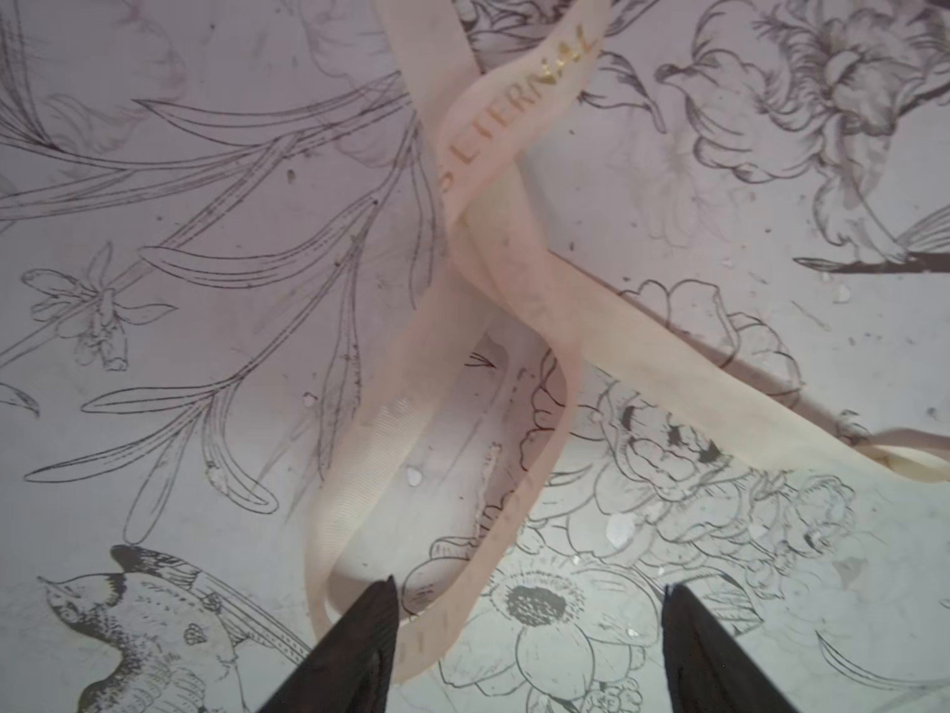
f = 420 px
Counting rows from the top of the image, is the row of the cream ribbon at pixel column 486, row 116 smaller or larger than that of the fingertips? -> The row number is smaller for the cream ribbon at pixel column 486, row 116.
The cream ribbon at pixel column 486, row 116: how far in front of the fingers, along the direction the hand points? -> That'd be 4.1 inches.
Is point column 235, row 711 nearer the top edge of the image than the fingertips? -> No.
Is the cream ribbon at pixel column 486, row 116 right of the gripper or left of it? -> That's left.
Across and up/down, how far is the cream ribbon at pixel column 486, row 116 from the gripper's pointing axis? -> The gripper should go 0.5 inches left and 3.7 inches up.
